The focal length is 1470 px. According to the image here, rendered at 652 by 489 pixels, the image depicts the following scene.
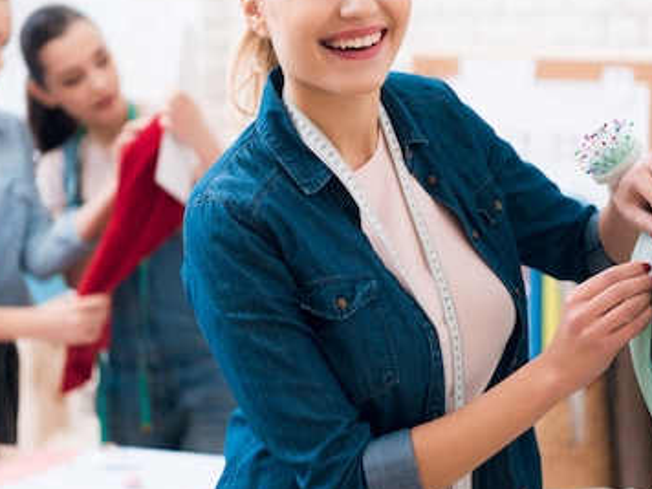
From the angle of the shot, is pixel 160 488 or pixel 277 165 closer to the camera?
pixel 277 165

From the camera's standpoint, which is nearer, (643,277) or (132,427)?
(643,277)

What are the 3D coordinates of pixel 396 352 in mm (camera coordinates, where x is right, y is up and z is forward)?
(76, -116, 1583)

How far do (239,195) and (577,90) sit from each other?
123 inches

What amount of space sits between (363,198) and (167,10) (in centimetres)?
369

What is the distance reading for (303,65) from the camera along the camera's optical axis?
1.60m

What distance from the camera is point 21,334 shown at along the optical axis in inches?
121

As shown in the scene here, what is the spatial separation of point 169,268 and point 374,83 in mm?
1761

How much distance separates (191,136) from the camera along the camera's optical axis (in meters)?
3.17

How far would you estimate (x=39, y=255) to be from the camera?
10.9ft

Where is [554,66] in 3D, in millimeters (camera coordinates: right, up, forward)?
(715, 557, 4588)

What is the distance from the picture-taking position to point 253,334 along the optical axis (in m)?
1.55

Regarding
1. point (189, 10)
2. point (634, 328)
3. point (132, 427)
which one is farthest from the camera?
point (189, 10)

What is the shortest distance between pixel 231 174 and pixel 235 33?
3739 mm

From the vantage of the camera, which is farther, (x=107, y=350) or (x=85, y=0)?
(x=85, y=0)

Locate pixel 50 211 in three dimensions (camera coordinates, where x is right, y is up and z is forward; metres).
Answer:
(-0.69, 0.08, 3.66)

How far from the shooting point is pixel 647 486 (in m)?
2.95

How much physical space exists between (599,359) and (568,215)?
33 centimetres

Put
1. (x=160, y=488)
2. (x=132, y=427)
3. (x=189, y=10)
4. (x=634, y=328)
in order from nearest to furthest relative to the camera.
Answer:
(x=634, y=328), (x=160, y=488), (x=132, y=427), (x=189, y=10)

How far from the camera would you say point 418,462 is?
1555mm

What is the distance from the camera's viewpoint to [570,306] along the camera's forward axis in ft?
5.00

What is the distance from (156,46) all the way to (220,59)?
27cm

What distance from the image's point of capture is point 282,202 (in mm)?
1587
